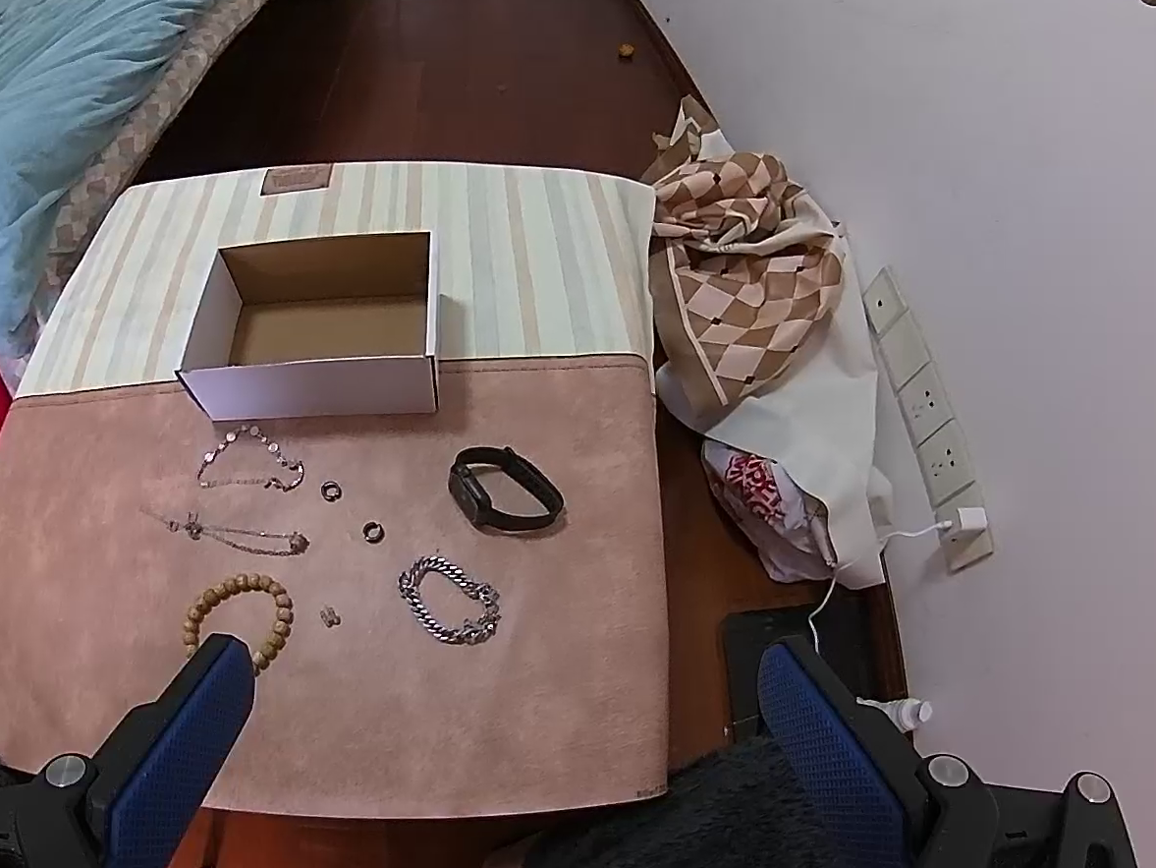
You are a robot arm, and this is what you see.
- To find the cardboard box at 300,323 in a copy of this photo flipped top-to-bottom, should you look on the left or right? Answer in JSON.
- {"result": "left"}
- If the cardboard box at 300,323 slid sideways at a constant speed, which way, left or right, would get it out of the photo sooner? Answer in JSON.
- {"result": "left"}
